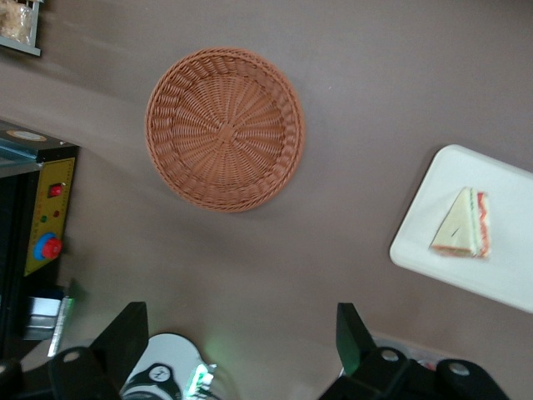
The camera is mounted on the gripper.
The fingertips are twenty inches off the tabletop.
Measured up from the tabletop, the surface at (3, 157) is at five inches.
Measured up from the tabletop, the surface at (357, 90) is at zero inches.
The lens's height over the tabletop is twenty-six inches.
